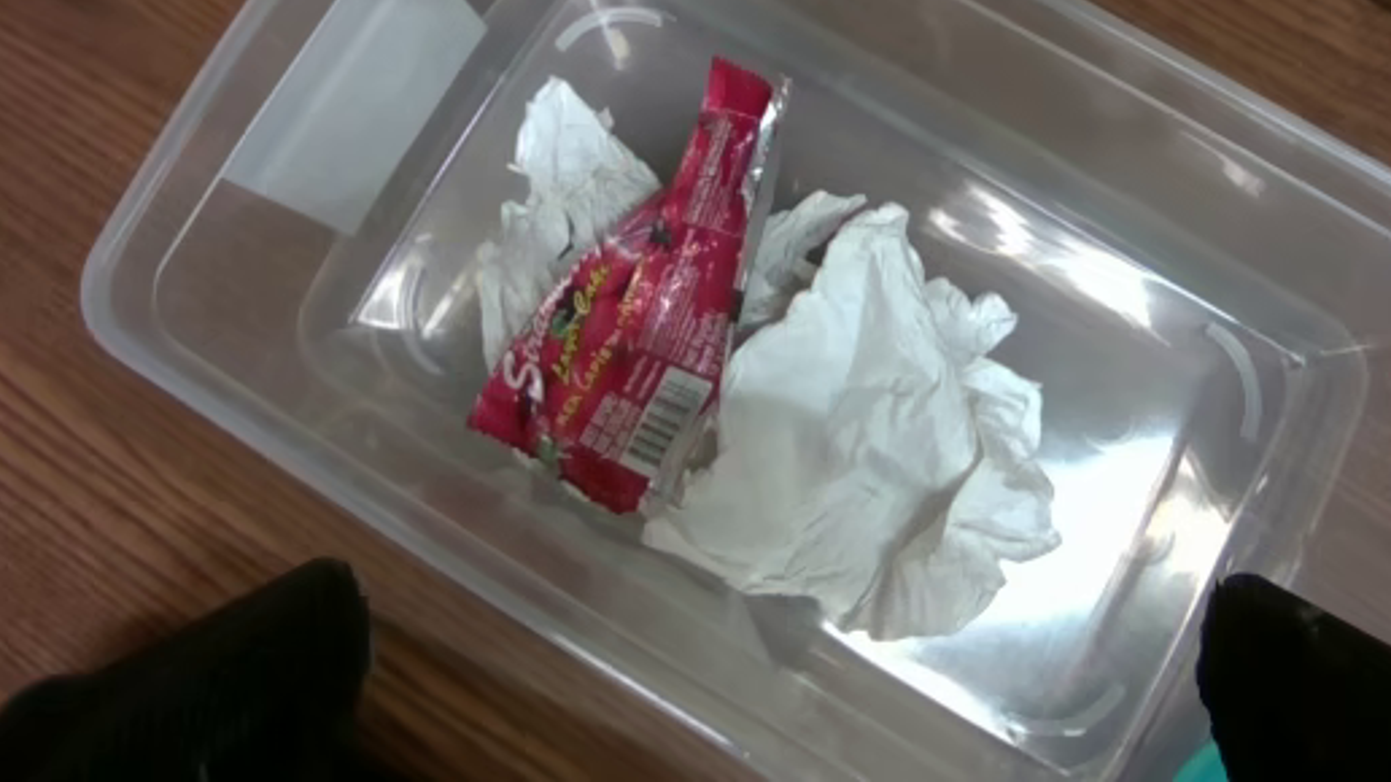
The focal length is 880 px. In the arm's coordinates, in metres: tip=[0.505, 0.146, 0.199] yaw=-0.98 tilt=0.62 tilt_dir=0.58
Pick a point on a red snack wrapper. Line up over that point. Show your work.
Red snack wrapper: at (602, 389)
Spot straight below the gripper: (774, 506)
Gap right in the image ≈ -0.052 m
Gap up in the image ≈ 0.034 m
Image right, in the arm's axes = (cos(yaw), sin(yaw)) = (cos(-0.98), sin(-0.98)) = (0.557, -0.830)
Image up, in the arm's axes = (-sin(yaw), cos(yaw)) = (0.830, 0.557)
Move = gap right × image right + gap up × image up = -0.052 × (0.557, -0.830) + 0.034 × (0.830, 0.557) = (-0.001, 0.062) m
Goal = tip + move = (0.505, 0.146) + (-0.001, 0.062) = (0.504, 0.208) m
Length of the move = √((-0.001)² + 0.062²) = 0.062 m
Already lined up (within 0.02 m)? 0.062 ≥ 0.02, so no
